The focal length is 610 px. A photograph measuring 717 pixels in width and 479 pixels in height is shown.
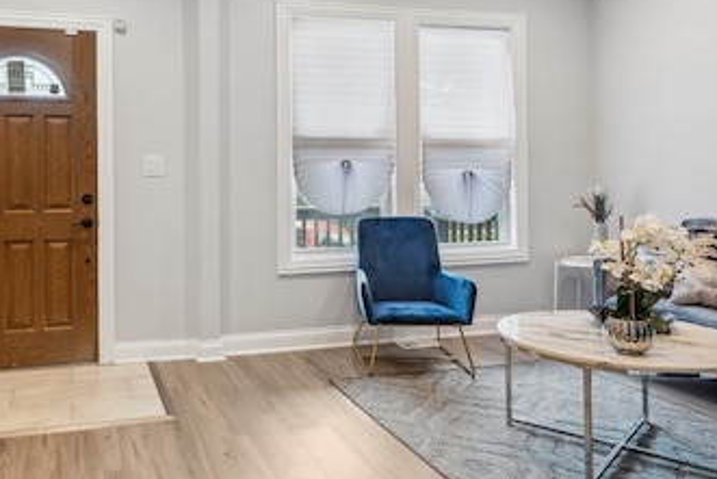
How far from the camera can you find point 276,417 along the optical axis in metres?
3.12

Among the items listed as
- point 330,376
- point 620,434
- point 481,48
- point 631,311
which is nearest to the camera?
point 631,311

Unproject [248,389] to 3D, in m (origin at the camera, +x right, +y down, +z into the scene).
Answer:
(-0.65, 0.84, 3.49)

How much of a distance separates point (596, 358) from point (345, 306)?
6.95ft

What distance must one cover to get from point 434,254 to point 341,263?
25.0 inches

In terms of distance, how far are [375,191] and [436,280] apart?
29.9 inches

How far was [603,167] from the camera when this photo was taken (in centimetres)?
518

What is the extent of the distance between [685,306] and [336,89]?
2440 millimetres

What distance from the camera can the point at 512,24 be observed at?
16.0 feet

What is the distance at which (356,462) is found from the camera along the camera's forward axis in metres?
2.70

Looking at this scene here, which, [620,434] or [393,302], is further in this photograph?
[393,302]

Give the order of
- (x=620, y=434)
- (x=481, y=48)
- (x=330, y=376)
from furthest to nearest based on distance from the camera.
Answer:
(x=481, y=48) → (x=330, y=376) → (x=620, y=434)

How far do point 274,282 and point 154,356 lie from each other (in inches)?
36.8

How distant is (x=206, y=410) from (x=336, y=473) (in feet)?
2.88

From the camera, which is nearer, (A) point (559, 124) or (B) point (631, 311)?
(B) point (631, 311)

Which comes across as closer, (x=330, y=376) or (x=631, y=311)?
(x=631, y=311)

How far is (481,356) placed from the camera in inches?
170

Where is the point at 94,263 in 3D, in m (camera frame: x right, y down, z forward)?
(-1.69, 0.16, 3.66)

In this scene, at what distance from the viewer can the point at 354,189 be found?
14.6 ft

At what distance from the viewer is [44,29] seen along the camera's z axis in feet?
11.2

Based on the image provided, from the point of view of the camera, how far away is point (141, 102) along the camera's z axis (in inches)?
146

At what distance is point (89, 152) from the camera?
11.7ft

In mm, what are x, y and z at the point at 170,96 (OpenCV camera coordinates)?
(-1242, -941, 3787)
